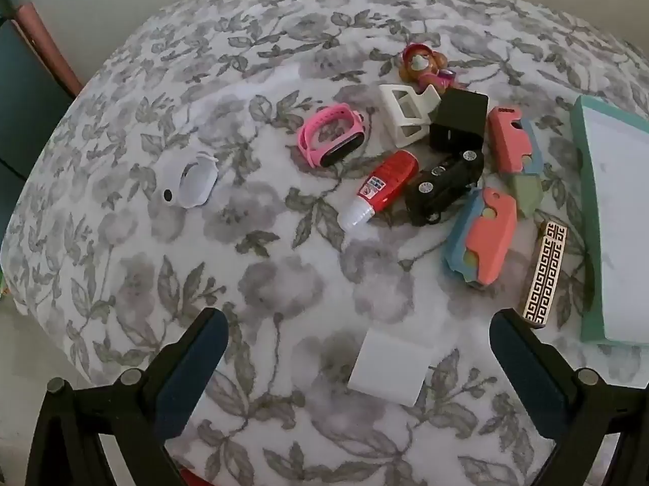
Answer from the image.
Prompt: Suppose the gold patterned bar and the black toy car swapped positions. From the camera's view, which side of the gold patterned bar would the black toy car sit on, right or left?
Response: right

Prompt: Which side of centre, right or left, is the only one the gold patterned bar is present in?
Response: right

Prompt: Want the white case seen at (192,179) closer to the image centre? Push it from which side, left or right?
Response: left

